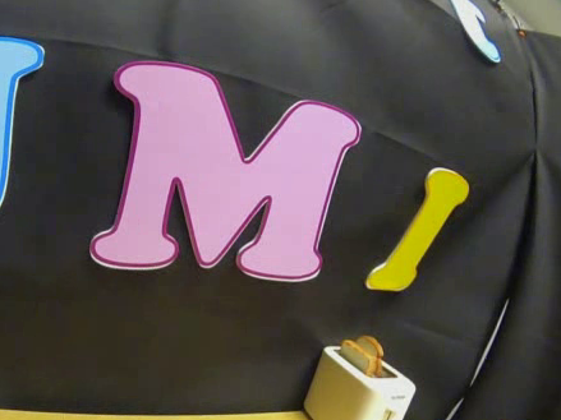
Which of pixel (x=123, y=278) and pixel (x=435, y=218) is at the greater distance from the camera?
Pixel (x=435, y=218)
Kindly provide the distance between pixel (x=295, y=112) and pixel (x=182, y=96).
15.8 cm
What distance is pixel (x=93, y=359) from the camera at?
52.1 cm
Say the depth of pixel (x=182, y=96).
48.3 cm
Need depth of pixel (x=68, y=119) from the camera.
42.7 cm
